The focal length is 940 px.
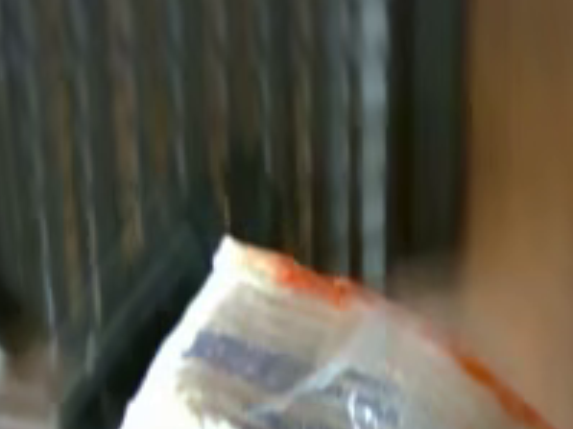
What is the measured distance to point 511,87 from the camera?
1.528ft

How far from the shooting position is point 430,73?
0.536 meters

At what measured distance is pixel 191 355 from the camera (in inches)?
4.42

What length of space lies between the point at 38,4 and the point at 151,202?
0.355 feet

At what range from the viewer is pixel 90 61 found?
1.624 feet

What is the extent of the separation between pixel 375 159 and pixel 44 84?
0.171 m

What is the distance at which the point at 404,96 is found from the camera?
53.5cm

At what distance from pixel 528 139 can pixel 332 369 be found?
36.9 cm

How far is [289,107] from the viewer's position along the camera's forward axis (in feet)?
1.708

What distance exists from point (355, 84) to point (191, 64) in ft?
0.286

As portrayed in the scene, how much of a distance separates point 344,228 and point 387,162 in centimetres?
4.5

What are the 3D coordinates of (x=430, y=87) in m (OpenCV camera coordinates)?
(0.084, -0.073, 0.537)

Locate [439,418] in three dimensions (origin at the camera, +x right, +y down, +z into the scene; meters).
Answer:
(0.015, 0.020, 0.092)

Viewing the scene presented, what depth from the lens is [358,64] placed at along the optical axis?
1.721 feet

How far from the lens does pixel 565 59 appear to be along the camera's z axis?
1.307 ft

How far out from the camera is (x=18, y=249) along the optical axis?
1.644 feet

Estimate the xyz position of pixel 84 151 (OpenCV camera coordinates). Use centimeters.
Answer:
(-9.5, -3.1, 50.1)
